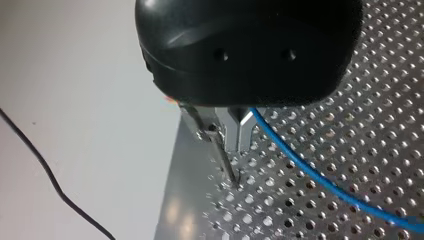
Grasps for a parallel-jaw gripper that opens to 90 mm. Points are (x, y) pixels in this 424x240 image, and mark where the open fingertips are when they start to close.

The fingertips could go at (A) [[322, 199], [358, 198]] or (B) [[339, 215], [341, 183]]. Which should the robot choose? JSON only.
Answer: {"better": "B", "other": "finger_hits_object"}

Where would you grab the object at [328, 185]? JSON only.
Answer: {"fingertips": [[333, 216], [339, 178]]}

